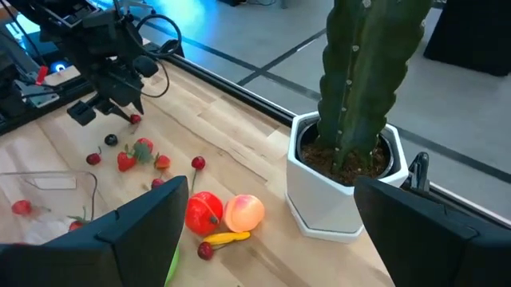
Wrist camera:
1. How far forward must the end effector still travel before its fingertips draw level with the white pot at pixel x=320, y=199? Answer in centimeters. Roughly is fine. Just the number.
16
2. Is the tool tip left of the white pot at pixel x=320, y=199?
yes
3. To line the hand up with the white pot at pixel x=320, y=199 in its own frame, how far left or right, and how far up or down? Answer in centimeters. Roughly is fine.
right by 7 and down by 11
